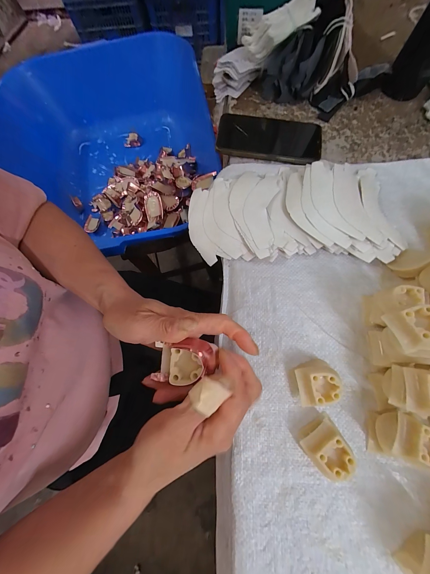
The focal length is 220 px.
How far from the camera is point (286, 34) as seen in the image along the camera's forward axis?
0.351m

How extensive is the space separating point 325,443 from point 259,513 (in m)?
0.098

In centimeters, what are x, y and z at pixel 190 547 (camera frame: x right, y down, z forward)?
(-8.4, 90.0, 76.3)

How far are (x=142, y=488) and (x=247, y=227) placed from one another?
281 mm

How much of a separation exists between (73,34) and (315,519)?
8.571ft

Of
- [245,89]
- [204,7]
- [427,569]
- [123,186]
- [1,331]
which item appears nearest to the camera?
[1,331]

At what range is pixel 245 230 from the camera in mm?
297

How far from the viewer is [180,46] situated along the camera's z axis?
21.87 inches

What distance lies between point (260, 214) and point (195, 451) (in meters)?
0.271

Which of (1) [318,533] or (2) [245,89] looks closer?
(1) [318,533]

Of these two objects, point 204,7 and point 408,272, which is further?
point 204,7

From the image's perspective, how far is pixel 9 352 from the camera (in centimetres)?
17.1

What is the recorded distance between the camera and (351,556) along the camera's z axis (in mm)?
211

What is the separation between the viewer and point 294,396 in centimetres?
25.0

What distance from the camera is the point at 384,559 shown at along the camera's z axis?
0.688ft

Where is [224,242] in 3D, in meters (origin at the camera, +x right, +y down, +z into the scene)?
(0.013, -0.061, 0.305)

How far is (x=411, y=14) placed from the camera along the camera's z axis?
46.9 cm

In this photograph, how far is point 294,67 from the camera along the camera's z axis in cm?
34.8

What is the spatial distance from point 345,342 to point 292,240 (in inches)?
5.59

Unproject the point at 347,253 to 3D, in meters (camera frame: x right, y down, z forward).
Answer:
(0.179, -0.044, 0.297)

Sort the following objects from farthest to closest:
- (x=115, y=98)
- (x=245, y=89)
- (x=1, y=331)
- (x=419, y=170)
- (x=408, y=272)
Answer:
(x=115, y=98)
(x=245, y=89)
(x=419, y=170)
(x=408, y=272)
(x=1, y=331)

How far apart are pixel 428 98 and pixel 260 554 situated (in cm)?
70.0
